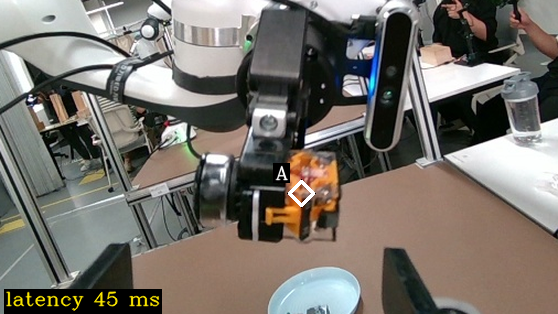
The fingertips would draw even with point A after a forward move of 11.2 centimetres.
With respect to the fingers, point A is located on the right.
